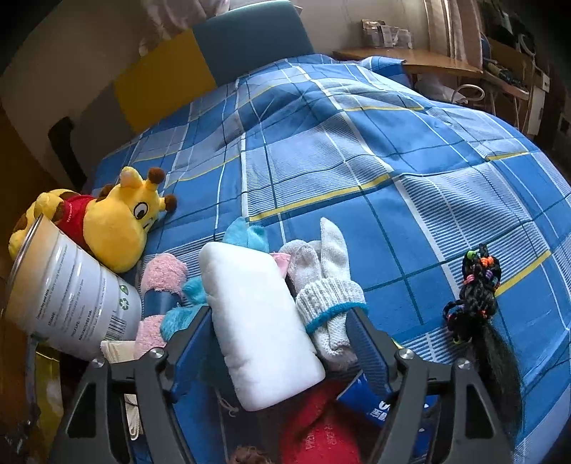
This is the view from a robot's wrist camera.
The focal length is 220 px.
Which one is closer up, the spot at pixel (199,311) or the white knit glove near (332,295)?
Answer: The spot at pixel (199,311).
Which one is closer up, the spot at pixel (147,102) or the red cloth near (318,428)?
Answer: The red cloth near (318,428).
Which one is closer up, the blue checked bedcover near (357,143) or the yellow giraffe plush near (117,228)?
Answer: The yellow giraffe plush.
